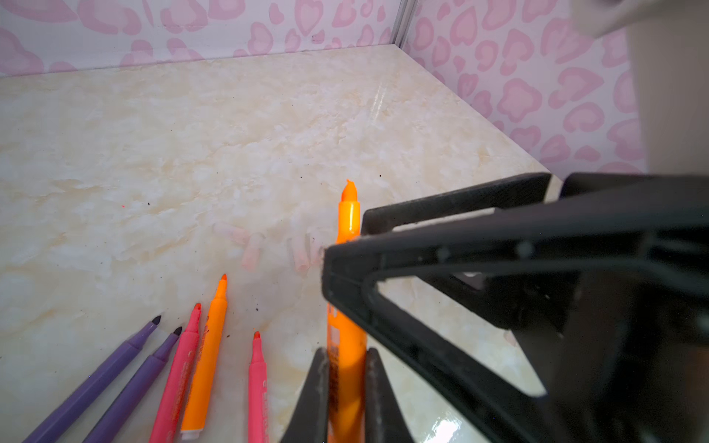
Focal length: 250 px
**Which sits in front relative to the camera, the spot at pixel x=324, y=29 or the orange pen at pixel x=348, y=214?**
It looks like the orange pen at pixel x=348, y=214 is nearer.

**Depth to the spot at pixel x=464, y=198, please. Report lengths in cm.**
Maybe 10.7 cm.

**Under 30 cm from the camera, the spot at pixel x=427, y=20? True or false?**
False

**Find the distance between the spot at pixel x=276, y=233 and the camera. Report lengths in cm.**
I'd say 30.3 cm.

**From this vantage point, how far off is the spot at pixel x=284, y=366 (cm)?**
I'd say 23.1 cm.

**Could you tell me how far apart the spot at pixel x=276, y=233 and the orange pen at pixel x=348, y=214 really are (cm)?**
Approximately 21.7 cm.

